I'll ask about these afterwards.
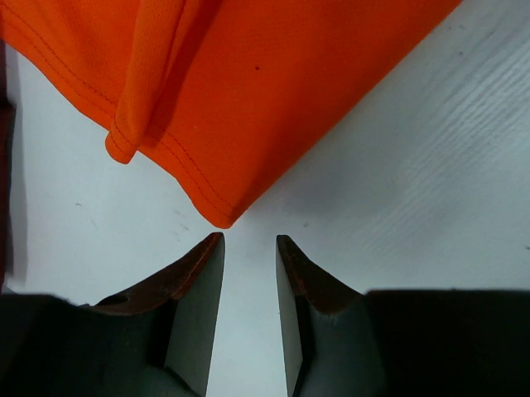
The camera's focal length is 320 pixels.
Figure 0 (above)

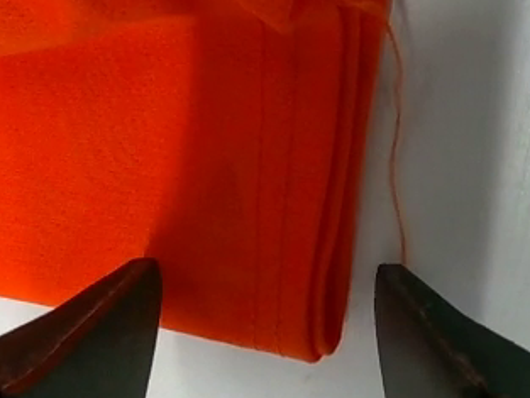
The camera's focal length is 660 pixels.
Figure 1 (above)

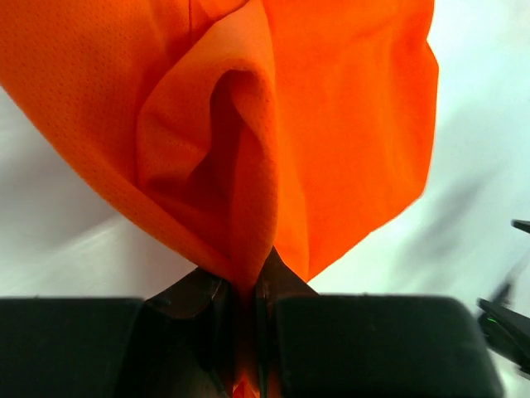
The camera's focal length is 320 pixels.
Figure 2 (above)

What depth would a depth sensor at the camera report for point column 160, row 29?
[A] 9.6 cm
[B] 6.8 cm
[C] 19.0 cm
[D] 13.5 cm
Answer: [D]
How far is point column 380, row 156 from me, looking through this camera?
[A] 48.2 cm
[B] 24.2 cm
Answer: [B]
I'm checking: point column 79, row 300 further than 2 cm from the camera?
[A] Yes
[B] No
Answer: [A]
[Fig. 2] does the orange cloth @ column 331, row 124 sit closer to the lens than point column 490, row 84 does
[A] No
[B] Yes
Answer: [B]
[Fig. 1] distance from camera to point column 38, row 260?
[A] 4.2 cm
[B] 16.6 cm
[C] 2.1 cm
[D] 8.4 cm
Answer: [B]
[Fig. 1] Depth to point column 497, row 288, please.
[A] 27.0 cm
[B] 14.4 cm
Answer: [B]
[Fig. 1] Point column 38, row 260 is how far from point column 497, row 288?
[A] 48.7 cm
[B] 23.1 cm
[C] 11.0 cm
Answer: [C]
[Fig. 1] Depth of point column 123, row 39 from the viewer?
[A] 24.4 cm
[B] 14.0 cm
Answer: [B]
